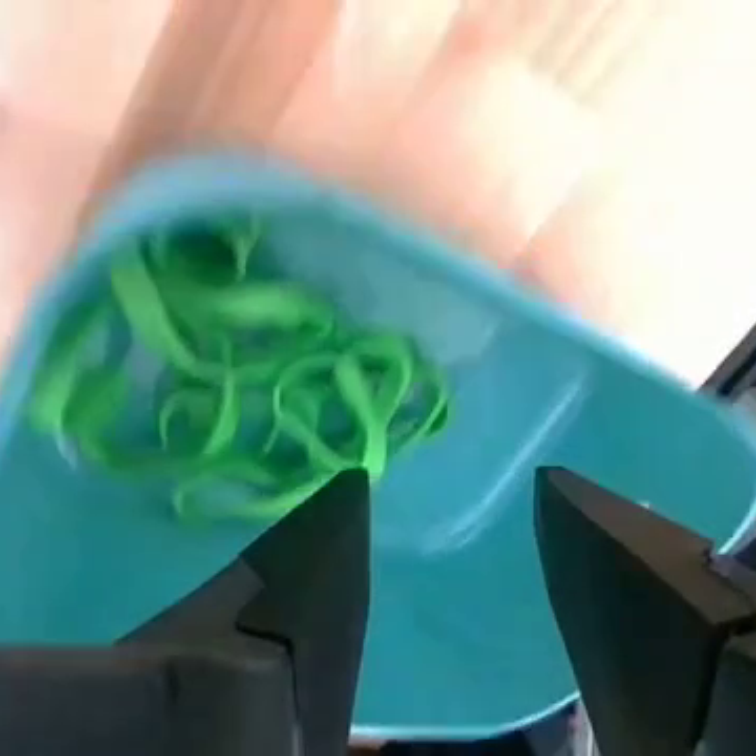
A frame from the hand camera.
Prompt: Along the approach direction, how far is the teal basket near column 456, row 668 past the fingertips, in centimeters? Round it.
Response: 5

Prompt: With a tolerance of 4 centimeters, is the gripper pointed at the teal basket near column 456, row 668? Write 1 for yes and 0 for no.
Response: 0

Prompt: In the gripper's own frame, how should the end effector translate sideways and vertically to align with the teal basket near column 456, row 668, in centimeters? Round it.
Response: 1 right, 8 down

